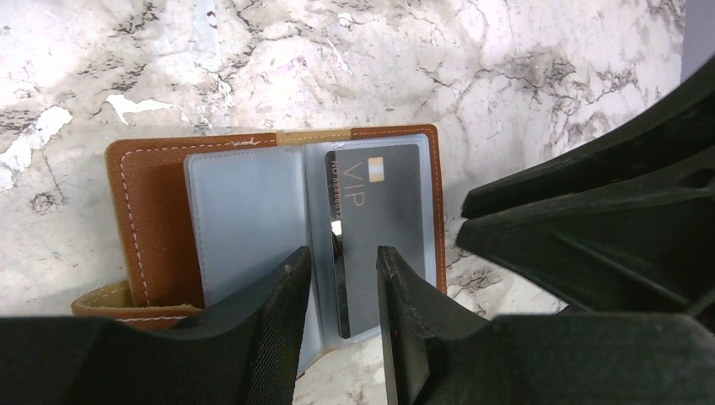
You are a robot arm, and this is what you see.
end effector lateral offset to the brown card holder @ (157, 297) - Left by 6.4cm
